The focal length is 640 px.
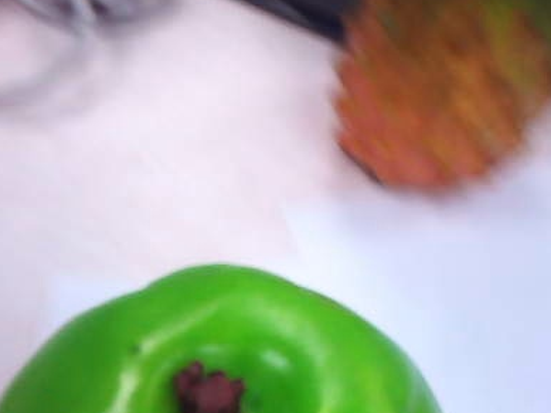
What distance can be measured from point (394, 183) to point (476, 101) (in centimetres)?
6.0

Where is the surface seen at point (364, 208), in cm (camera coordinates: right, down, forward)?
(4.0, 0.1, 29.1)

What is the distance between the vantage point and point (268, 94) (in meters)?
0.343

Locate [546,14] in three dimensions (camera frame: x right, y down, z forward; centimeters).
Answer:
(9.1, -6.4, 22.4)

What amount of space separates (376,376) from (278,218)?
0.199 metres

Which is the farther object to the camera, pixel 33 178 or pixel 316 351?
pixel 33 178

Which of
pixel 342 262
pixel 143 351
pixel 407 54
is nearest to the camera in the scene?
pixel 143 351

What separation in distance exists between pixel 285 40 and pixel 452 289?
0.186 meters

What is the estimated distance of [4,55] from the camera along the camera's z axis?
340 mm

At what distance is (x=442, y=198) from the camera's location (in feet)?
0.989

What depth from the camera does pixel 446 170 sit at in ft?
0.893

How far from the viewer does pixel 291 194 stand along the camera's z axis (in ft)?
0.960

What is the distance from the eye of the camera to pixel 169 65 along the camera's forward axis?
350 mm

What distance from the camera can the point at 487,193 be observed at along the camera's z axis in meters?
0.307

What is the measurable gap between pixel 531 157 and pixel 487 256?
0.077 m

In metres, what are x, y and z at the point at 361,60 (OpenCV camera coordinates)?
(0.035, -0.059, 0.263)

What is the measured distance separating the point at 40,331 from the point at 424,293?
0.149m

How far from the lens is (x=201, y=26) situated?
1.245ft

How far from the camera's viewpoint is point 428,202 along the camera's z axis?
0.298 metres

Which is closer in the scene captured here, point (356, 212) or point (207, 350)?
point (207, 350)

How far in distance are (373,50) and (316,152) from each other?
7.0 centimetres

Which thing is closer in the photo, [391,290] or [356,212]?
[391,290]

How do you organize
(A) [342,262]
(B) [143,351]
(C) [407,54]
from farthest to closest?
1. (A) [342,262]
2. (C) [407,54]
3. (B) [143,351]
